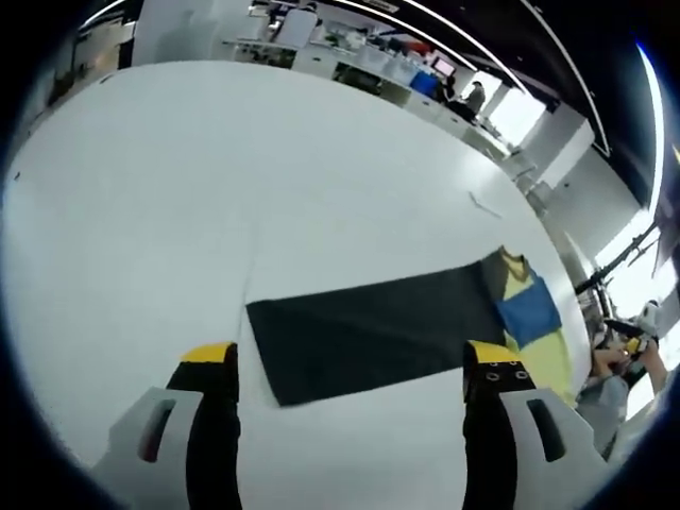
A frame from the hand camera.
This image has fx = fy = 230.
Which one's further back, the spot at pixel (385, 201) or the spot at pixel (353, 343)? Use a full sentence.
Between the spot at pixel (385, 201) and the spot at pixel (353, 343), the object deeper in the scene is the spot at pixel (385, 201).
Which of the spot at pixel (257, 168) and the spot at pixel (421, 179) is at the front, depth-wise? Use a full sentence.
Looking at the spot at pixel (257, 168) and the spot at pixel (421, 179), what sits nearer the lens is the spot at pixel (257, 168).
Is the spot at pixel (367, 332) nearer the camera than the spot at pixel (401, 281), or is it the reverse? Use a full sentence.
Out of the spot at pixel (367, 332) and the spot at pixel (401, 281), closest to the camera is the spot at pixel (367, 332).
